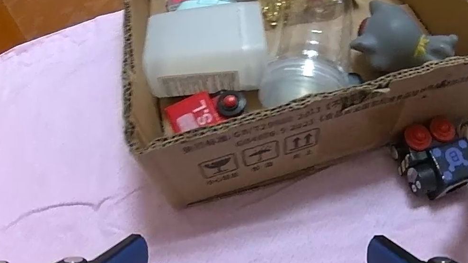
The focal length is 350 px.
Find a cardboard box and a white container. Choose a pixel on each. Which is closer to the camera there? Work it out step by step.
Cardboard box: pixel (265, 145), depth ≈ 19.0 cm
White container: pixel (210, 49), depth ≈ 22.1 cm
Comparison: 19.0 < 22.1
Answer: cardboard box
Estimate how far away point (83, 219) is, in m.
0.226
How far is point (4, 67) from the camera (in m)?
0.319
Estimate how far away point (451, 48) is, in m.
0.212
